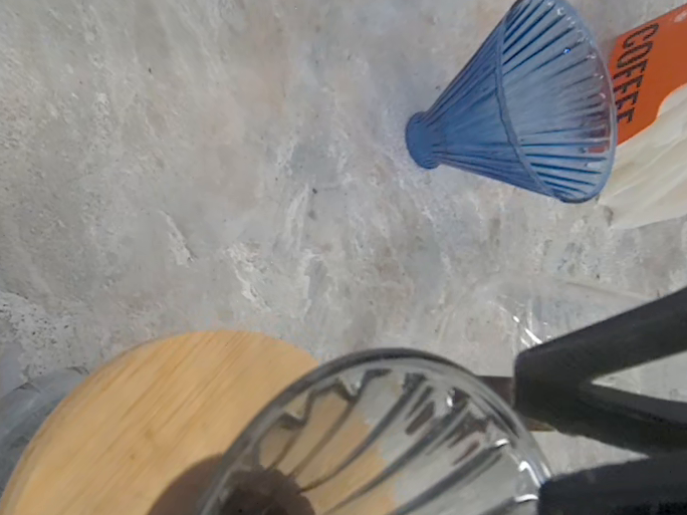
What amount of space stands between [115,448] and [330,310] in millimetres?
203

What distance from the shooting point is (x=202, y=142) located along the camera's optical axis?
0.991ft

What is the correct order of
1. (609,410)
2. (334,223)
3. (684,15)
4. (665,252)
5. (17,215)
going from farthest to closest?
(665,252) > (684,15) > (334,223) > (17,215) > (609,410)

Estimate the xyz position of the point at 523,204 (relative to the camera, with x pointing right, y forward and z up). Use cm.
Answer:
(10.6, 46.9, 3.2)

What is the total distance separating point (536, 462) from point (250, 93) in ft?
0.717

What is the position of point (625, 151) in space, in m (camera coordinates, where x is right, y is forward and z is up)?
(0.172, 0.494, 0.064)

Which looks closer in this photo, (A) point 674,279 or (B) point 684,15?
(B) point 684,15

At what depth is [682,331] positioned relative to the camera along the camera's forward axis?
16.1cm

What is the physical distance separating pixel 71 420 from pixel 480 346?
12.28 inches

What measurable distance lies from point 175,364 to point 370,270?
0.213m

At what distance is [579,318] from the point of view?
49.7 cm

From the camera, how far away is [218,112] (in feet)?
1.016

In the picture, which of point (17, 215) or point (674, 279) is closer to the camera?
point (17, 215)

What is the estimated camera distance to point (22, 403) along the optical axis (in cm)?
22.6

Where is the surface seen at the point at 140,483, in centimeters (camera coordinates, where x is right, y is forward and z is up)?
(-4.8, 15.1, -4.9)

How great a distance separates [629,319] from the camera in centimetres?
16.3

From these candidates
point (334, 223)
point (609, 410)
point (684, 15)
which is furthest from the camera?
point (684, 15)

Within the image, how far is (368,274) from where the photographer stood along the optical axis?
0.366m

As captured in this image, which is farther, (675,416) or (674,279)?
(674,279)

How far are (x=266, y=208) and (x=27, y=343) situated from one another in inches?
5.13

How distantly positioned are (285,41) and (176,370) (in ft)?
0.733

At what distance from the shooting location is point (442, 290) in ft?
1.329

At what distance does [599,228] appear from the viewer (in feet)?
1.727
